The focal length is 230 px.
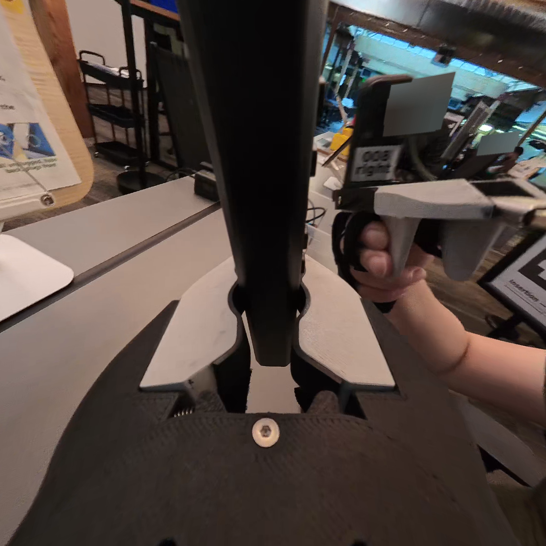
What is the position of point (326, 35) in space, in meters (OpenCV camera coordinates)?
(1.151, -5.158, 4.973)

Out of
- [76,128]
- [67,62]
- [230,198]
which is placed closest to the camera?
[230,198]

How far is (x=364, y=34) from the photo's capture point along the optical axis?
15.864ft

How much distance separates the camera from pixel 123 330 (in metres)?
0.309

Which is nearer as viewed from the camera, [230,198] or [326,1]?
[326,1]

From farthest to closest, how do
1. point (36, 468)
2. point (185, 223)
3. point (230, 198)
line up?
point (185, 223), point (36, 468), point (230, 198)

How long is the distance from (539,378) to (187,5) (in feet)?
1.574

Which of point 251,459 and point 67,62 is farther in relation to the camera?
point 67,62

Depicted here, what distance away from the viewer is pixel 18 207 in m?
0.226

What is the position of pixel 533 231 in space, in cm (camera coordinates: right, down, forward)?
(68.0, -10.8, 59.7)

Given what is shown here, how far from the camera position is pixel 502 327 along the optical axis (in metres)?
0.672

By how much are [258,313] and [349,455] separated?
0.193ft

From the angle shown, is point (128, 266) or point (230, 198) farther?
point (128, 266)

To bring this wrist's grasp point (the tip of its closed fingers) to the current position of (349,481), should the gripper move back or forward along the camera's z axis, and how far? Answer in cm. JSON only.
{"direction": "back", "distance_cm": 10.1}

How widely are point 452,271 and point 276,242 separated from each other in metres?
0.139

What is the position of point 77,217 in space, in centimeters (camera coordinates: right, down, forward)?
(-38.1, -10.9, 44.6)

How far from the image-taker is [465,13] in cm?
397.6

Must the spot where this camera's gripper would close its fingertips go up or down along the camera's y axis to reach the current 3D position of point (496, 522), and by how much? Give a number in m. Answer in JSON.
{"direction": "down", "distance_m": 0.054}

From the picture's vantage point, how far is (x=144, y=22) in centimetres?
173.9

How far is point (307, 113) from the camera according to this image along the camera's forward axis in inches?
1.81

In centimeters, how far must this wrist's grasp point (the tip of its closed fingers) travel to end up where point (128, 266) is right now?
34.9

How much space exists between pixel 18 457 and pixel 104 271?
0.241 metres

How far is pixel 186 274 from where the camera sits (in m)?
0.416

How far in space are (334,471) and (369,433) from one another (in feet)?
0.037

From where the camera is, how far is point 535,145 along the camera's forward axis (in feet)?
13.480

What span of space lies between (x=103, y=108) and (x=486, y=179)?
475.3 cm

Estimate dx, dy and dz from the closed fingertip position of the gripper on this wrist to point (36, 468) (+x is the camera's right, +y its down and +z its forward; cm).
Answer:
(-20.5, 17.9, 5.5)
